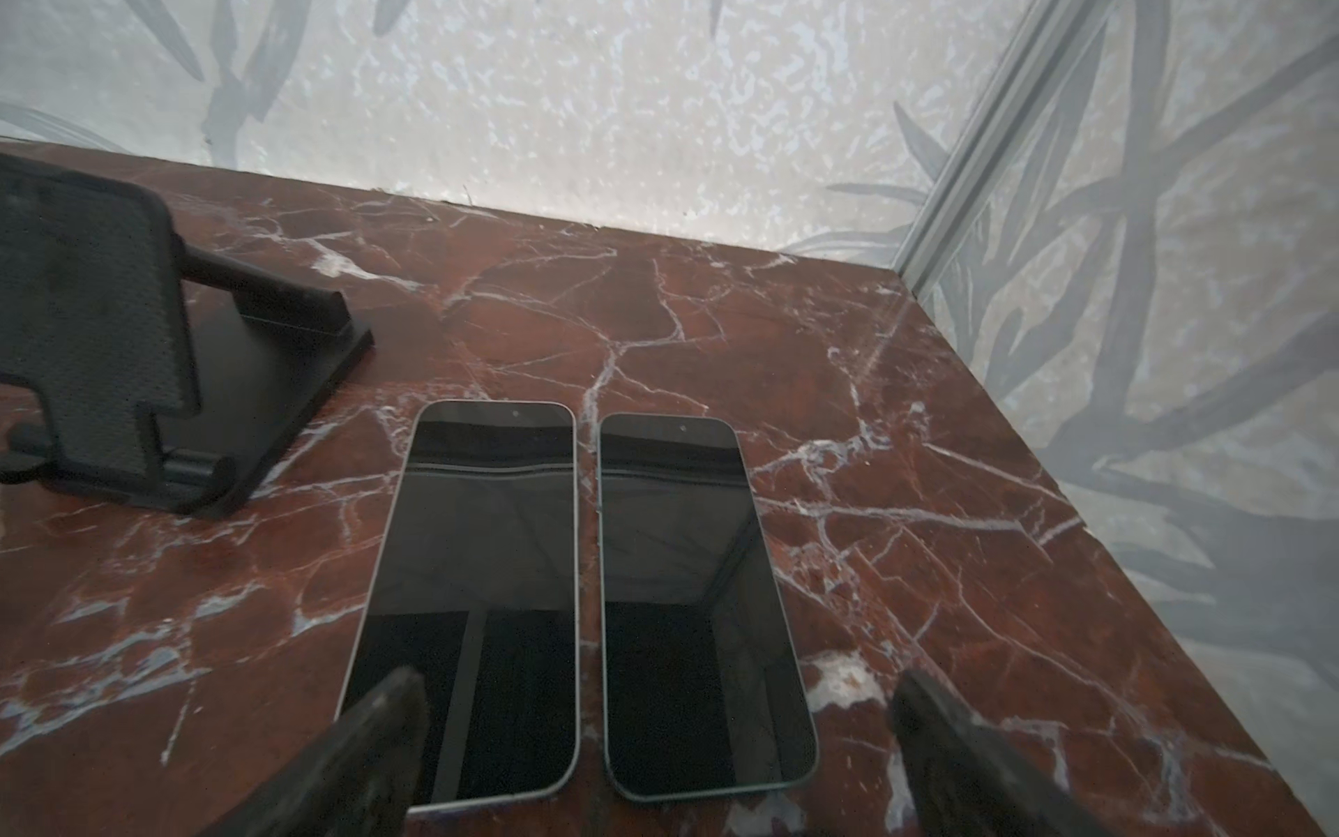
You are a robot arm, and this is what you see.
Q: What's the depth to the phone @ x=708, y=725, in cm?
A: 15.4 centimeters
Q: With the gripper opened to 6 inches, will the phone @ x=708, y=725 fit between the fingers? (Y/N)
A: Y
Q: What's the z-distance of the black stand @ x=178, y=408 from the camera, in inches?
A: 5.9 inches
